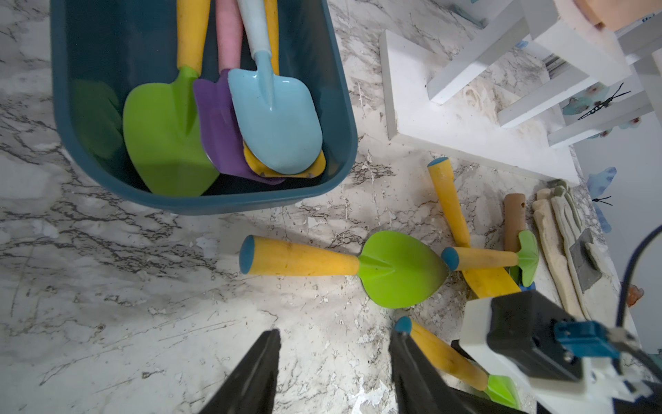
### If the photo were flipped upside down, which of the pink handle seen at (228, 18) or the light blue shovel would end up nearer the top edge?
The light blue shovel.

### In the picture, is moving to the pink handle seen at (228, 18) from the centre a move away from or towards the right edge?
Away from.

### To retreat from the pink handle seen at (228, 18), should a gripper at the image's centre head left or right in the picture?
Right.

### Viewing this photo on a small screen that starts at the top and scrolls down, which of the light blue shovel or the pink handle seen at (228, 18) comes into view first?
The pink handle.

